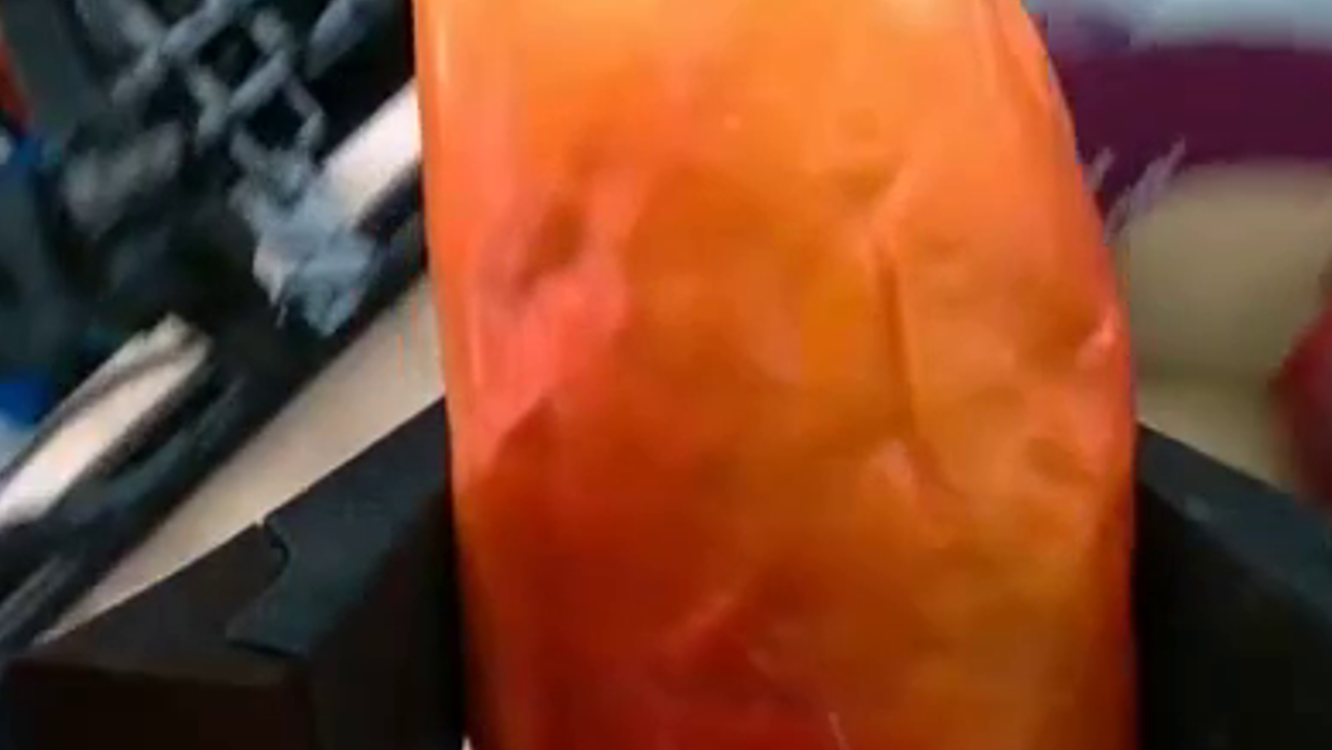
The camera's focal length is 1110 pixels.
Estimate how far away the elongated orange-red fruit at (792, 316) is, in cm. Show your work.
Real size ~ 4.8 cm
Endpoints: (442, 337), (1115, 297)
Size in the image = sqrt((1115 - 442)**2 + (337 - 297)**2) = 674 px
Depth = focal length * real size / size in the image = 1110 * 4.8 / 674 = 7.9 cm
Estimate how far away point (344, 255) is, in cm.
69.8
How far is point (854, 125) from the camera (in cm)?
7.4
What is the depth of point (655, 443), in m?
0.074
